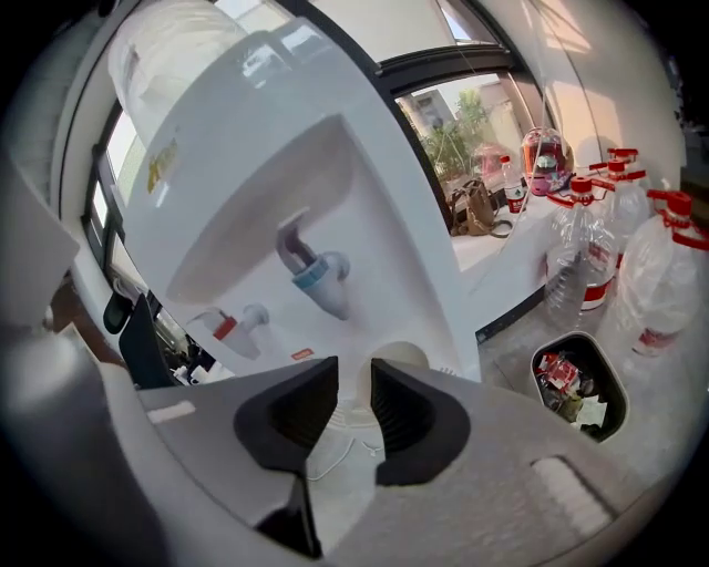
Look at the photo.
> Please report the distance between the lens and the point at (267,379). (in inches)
2.5 inches
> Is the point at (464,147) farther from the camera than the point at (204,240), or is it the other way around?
the point at (464,147)
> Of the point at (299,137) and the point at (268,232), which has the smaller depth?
the point at (299,137)
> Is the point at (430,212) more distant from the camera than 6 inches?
nope
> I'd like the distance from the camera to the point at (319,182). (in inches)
3.9 inches
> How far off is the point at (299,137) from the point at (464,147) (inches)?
48.2 inches
